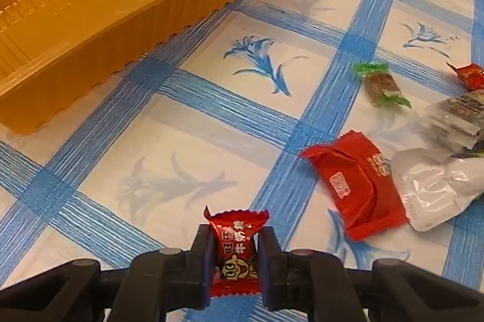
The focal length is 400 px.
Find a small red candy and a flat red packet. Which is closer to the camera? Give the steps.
Small red candy: at (237, 253), depth: about 14.3 cm
Flat red packet: at (359, 184), depth: about 20.7 cm
Depths: 14.3 < 20.7
Closer: small red candy
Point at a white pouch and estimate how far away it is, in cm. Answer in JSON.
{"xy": [450, 184], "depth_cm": 21.3}
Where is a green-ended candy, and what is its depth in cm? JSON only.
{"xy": [381, 86], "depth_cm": 26.4}
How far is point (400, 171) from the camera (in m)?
0.226
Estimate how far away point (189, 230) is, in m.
0.208
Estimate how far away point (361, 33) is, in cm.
31.9
